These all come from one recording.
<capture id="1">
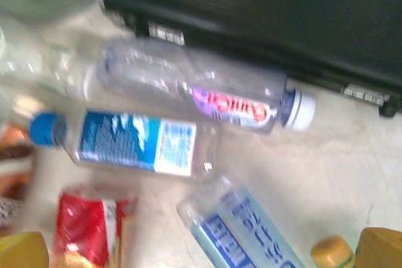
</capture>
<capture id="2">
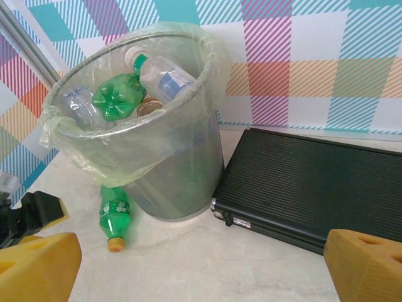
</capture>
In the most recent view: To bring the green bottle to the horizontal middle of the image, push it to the right.
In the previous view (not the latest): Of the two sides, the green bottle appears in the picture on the right.
